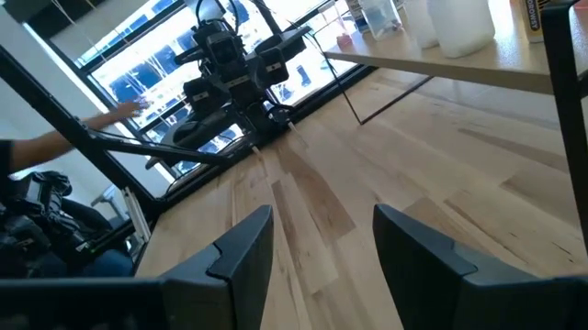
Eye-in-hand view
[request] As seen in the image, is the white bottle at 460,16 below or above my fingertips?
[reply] The white bottle at 460,16 appears above the fingertips in the image.
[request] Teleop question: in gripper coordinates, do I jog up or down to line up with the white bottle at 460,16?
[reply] It's up in the gripper's frame.
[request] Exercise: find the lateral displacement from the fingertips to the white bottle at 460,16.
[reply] For the white bottle at 460,16: 9 cm right.
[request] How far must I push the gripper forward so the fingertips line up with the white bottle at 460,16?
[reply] 12 cm along the approach axis.
